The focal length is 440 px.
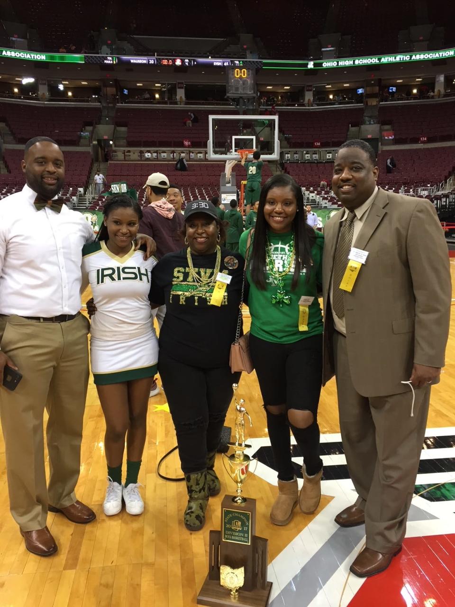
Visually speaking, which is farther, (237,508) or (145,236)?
(145,236)

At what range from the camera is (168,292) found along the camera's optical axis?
6.61ft

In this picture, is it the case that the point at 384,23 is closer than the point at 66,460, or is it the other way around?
the point at 66,460

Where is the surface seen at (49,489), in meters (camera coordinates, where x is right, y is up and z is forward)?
(-0.89, -0.93, 2.19)

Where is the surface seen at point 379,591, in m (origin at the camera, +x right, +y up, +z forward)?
(0.59, -1.12, 1.70)

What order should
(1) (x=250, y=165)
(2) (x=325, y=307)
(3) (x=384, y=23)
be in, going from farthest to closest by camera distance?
1. (3) (x=384, y=23)
2. (1) (x=250, y=165)
3. (2) (x=325, y=307)

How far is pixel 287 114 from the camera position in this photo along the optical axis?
2420cm

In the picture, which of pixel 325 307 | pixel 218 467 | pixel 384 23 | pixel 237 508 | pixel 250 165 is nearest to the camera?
pixel 237 508

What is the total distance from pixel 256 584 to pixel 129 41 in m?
26.5

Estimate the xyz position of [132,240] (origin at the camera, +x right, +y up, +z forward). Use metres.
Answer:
(-0.45, 0.30, 2.09)

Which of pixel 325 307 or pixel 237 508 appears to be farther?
pixel 325 307

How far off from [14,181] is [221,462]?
1812 centimetres

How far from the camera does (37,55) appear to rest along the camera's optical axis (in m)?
20.7

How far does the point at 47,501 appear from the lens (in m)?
2.01

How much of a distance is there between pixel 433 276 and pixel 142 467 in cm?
197

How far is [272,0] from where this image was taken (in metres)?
24.2

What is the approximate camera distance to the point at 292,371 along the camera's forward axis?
1.91 m

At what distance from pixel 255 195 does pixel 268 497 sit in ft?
11.5

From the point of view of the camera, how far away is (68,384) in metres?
1.99

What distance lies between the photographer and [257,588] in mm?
1672

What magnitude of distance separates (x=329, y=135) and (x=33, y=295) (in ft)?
78.9

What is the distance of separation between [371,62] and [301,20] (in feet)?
18.7

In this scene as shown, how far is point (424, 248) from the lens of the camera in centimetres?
159
